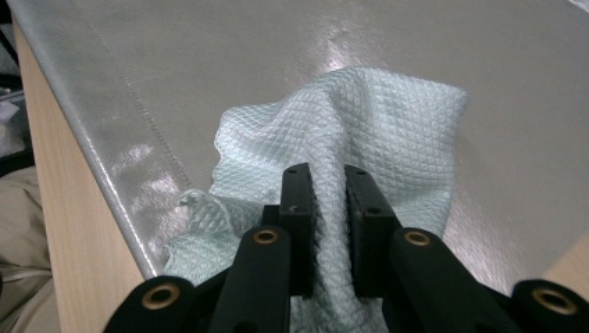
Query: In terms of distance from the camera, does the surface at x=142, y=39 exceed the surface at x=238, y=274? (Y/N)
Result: Y
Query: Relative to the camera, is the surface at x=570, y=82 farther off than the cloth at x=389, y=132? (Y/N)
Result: Y
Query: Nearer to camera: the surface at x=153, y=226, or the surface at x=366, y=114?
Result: surface at x=366, y=114
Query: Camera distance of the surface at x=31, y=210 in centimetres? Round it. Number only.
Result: 38
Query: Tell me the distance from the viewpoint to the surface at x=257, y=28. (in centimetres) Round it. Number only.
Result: 42
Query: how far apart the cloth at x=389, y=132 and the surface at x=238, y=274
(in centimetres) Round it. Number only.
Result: 13
